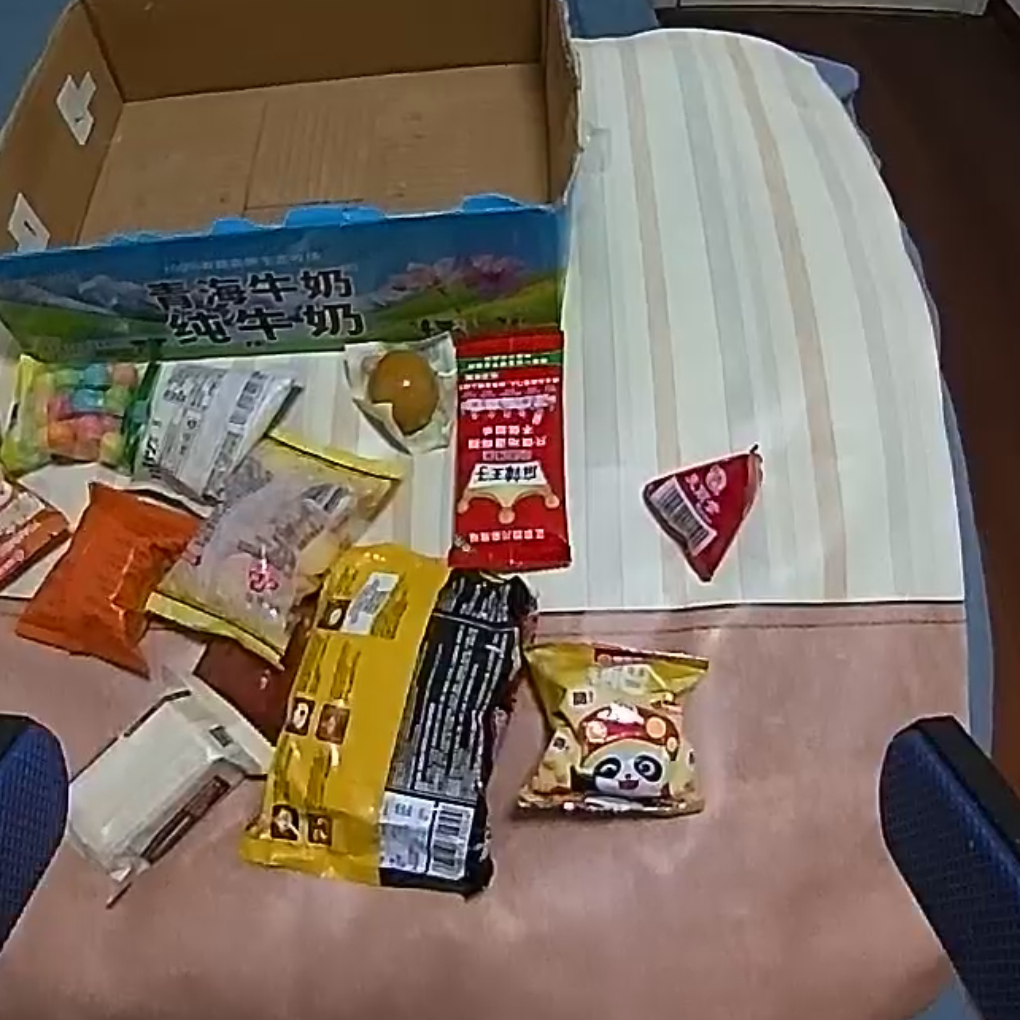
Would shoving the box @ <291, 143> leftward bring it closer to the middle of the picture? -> no
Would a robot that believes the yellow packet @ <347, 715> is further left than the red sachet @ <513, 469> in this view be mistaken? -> no
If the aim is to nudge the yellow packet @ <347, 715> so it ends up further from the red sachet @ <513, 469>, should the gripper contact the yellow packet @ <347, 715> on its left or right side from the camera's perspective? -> right
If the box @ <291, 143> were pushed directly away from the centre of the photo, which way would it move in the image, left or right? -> left
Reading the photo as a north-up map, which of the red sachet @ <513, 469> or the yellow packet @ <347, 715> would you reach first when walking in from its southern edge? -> the yellow packet
